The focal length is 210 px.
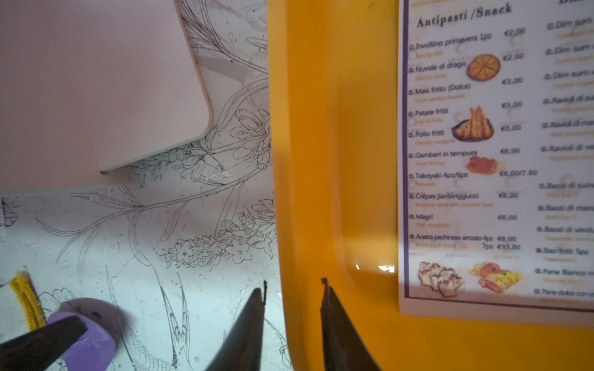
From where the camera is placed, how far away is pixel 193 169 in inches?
6.81

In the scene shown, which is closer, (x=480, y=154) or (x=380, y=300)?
(x=480, y=154)

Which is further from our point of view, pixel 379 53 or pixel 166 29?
pixel 166 29

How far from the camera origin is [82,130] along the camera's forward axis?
155 millimetres

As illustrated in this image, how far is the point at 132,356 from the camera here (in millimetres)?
205

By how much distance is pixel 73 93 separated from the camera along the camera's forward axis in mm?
157

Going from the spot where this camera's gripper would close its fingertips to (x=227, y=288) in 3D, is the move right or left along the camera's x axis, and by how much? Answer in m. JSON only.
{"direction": "left", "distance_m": 0.055}

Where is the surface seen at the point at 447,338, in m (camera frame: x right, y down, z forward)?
(0.098, 0.091, 0.130)

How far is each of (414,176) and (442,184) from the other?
0.02m

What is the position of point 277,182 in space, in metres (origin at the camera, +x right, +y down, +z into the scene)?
(-0.006, 0.000, 0.084)

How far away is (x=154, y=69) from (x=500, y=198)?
26.1 cm

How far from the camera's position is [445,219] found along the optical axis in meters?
0.14

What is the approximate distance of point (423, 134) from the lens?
13.3cm

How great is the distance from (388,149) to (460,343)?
0.12m

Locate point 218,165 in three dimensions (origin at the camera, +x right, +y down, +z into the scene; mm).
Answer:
(-59, -13, 168)

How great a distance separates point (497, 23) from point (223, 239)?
22.4cm

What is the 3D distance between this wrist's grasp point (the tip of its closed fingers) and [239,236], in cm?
8.7

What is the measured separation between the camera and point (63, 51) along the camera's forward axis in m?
0.17

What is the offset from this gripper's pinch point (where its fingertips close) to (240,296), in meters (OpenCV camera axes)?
(-0.044, 0.040, 0.081)

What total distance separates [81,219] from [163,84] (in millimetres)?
151

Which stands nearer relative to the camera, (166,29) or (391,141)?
(391,141)

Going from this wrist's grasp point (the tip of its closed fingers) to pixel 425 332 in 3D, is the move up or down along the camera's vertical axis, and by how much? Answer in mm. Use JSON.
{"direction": "down", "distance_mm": 40}

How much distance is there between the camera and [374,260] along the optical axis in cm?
15.0

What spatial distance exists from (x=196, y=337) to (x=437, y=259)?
0.21m

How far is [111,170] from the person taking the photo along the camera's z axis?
163 mm
